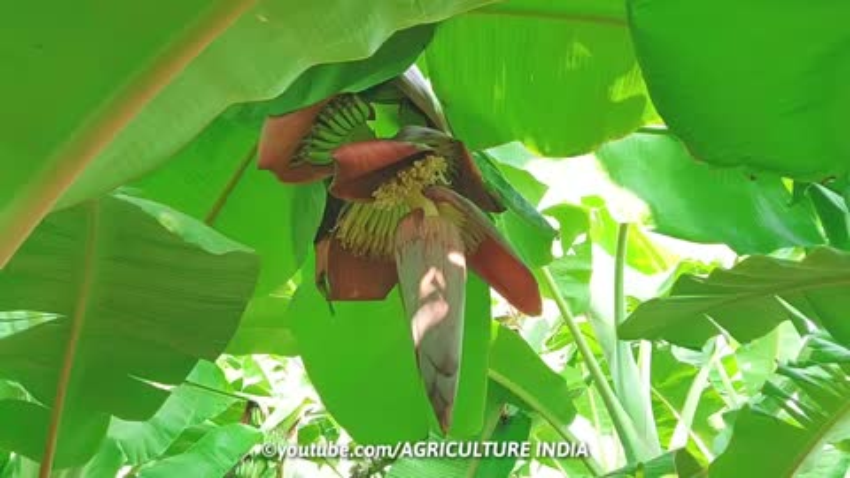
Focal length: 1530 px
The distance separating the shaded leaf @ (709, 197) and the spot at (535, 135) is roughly 0.61 metres.
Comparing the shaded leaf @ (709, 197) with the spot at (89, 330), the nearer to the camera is the spot at (89, 330).
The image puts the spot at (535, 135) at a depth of 3.28 metres.
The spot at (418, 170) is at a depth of 2.86 metres.
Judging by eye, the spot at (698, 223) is 3.65 metres from the camera.
